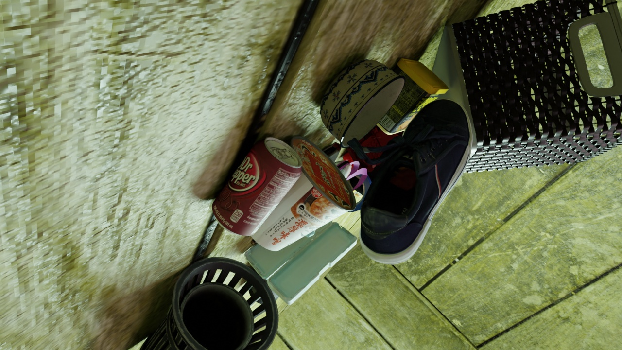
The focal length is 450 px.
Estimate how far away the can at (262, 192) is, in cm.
52.3
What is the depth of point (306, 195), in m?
0.541
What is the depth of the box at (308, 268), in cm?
88.6
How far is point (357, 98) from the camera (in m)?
0.535
